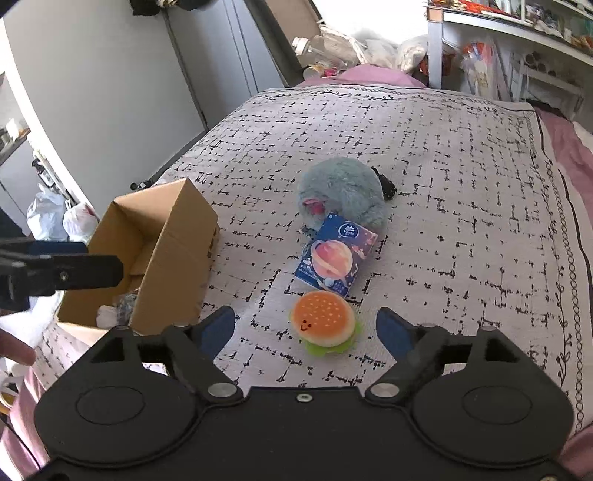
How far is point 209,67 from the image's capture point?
4.272 ft

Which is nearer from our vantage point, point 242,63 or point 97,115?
point 97,115

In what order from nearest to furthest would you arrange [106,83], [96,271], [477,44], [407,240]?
[96,271]
[407,240]
[477,44]
[106,83]

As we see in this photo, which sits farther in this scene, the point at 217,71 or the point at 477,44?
the point at 217,71

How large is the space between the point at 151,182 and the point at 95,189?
0.319 metres

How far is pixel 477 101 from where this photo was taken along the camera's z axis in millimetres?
473

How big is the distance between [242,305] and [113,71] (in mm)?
1479

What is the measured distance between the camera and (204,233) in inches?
12.73

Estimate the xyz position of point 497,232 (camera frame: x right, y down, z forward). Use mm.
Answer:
(229, -13, 270)

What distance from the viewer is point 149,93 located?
3.997ft

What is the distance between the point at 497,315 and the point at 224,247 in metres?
0.334

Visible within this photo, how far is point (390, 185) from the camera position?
0.337m

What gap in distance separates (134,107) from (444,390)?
5.466 feet

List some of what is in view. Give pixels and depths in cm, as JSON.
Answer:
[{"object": "blue-grey plush toy", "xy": [341, 189], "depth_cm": 26.6}, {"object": "blue tissue pack", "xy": [335, 259], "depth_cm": 25.5}, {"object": "bed", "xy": [445, 155], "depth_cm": 37.3}, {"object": "burger squishy", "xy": [324, 322], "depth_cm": 22.2}, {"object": "open cardboard box", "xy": [174, 237], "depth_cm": 26.8}]

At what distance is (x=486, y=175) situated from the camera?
0.331m

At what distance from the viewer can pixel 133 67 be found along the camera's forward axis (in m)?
1.050

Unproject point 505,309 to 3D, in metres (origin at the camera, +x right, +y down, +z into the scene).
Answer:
(0.199, 0.065, 0.215)

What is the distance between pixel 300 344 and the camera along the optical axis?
0.798ft
